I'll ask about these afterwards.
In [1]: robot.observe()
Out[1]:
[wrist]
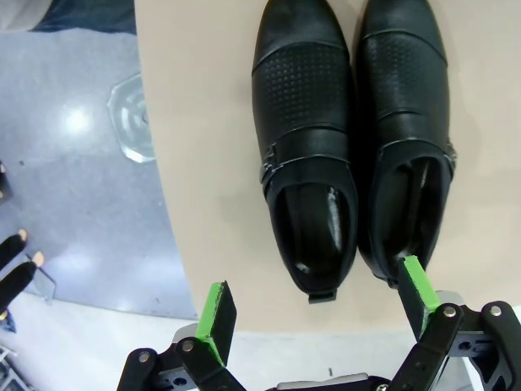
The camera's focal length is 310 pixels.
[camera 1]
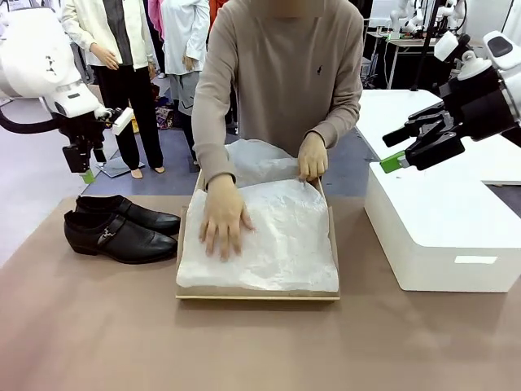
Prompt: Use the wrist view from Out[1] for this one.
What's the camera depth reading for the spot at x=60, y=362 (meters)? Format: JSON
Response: {"value_m": 2.23}

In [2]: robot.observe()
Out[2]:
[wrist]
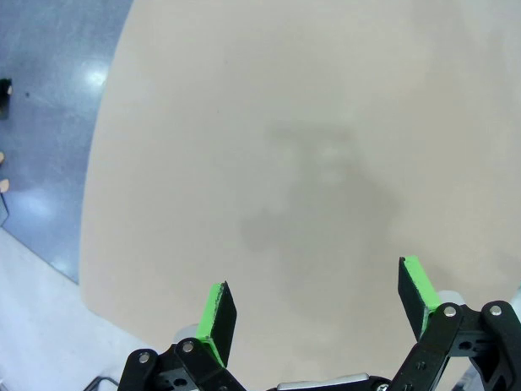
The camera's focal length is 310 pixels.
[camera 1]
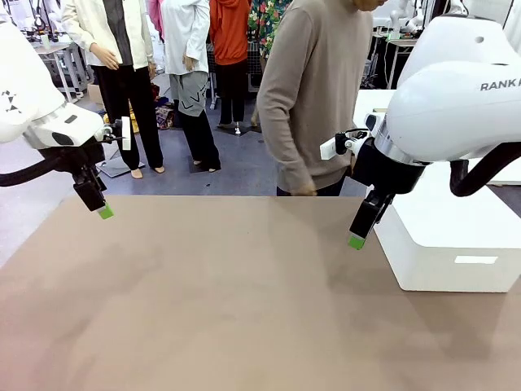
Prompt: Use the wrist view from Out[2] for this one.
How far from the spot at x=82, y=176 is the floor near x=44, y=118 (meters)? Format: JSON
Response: {"value_m": 0.49}

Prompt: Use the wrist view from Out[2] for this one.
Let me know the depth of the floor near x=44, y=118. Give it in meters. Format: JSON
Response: {"value_m": 1.47}

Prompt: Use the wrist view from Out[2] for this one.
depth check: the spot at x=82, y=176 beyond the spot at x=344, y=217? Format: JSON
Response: {"value": true}

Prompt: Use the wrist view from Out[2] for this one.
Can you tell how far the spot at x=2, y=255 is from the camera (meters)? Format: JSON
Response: {"value_m": 1.81}

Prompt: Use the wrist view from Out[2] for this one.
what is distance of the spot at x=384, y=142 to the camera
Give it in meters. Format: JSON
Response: {"value_m": 0.30}

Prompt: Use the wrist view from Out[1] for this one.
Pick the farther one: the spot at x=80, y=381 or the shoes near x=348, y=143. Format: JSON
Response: {"value": "spot at x=80, y=381"}

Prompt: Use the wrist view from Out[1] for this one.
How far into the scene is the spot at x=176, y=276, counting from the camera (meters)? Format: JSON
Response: {"value_m": 1.53}

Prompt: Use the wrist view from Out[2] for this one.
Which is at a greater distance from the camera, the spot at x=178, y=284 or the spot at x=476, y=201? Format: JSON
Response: {"value": "spot at x=178, y=284"}

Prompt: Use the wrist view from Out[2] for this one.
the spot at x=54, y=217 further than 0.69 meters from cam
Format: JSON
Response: {"value": true}

